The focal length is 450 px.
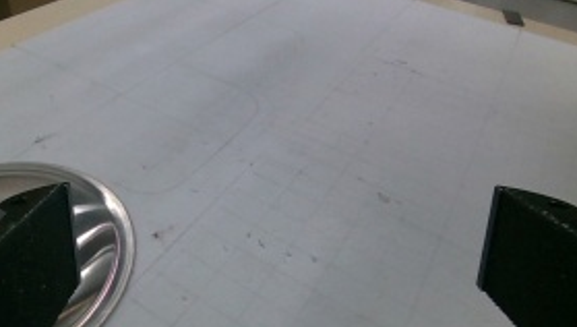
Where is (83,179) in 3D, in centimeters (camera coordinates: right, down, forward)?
(-12.7, 0.9, 26.6)

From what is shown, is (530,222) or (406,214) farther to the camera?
(406,214)

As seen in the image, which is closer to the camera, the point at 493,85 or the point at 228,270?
the point at 228,270

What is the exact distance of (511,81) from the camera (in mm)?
461

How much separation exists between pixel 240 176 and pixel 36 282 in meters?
0.22

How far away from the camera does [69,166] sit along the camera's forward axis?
0.28 meters

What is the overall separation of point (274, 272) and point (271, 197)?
0.186 feet

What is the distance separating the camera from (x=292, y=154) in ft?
1.06

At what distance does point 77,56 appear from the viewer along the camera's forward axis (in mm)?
379

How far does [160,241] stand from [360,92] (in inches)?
9.14

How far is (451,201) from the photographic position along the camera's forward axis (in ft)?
1.02

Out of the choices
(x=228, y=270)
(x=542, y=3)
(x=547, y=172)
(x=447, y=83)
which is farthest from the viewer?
(x=542, y=3)

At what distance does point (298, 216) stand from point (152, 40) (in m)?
0.25

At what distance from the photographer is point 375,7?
563mm

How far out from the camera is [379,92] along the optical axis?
1.336 feet

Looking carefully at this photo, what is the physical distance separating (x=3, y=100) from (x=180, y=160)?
0.15 m

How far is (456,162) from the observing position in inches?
13.59

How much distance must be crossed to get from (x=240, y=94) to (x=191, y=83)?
0.04 m

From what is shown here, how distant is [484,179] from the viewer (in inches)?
13.19

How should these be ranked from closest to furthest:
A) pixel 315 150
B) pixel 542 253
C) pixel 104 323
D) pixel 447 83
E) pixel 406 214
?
pixel 542 253 < pixel 104 323 < pixel 406 214 < pixel 315 150 < pixel 447 83

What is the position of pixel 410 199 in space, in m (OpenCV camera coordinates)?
(0.079, 0.024, 0.305)

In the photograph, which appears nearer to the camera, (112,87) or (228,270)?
(228,270)

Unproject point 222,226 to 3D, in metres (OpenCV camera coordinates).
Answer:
(-0.039, 0.037, 0.260)
